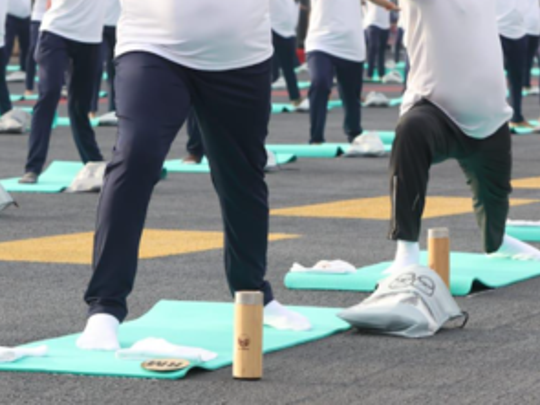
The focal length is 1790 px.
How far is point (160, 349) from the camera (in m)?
6.02
